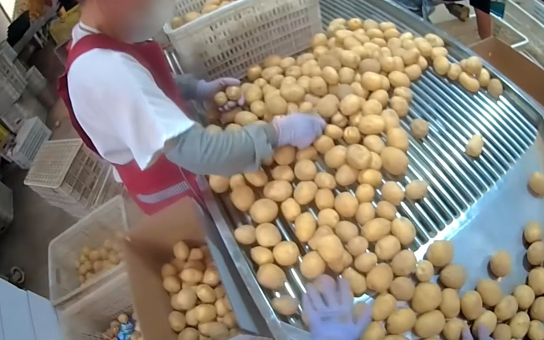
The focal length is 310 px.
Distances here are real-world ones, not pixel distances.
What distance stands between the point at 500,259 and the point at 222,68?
997 mm

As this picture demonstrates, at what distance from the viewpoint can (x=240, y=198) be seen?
772 millimetres

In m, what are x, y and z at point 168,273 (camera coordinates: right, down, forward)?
(-0.327, 0.321, 0.886)

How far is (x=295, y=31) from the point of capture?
99.6 centimetres

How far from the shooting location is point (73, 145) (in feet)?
5.236

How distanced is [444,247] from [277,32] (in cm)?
83.9

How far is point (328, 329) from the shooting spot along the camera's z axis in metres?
0.511

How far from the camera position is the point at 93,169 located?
1629 mm

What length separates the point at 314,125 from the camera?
72.8cm

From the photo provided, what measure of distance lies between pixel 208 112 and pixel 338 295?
0.681 m

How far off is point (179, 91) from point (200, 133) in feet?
1.147

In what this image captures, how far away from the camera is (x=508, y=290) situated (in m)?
0.509

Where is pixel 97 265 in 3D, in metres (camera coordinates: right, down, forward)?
(-0.877, 0.473, 1.305)

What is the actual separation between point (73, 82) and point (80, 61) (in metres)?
0.051

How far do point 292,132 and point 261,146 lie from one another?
9.4 centimetres

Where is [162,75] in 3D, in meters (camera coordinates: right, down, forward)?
(-0.251, -0.215, 0.645)

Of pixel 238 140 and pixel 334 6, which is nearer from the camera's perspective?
pixel 238 140

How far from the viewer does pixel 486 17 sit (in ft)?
3.906

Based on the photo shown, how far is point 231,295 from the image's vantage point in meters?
0.681
